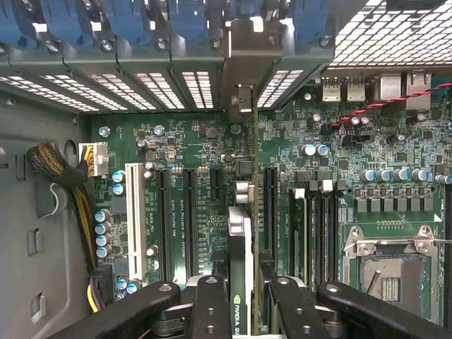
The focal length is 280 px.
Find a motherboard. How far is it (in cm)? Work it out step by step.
Position in the image: (352, 193)
Edge pixels: (96, 207), (445, 207)
Span in the image = 445 − 96 = 349 px
True span ≈ 27.3 cm
Distance from the camera = focal length × true span ÷ span in the image = 280 × 27.3 ÷ 349 = 21.9 cm
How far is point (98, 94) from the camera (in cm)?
15.1
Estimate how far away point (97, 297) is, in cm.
18.3
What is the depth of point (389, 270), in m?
0.217
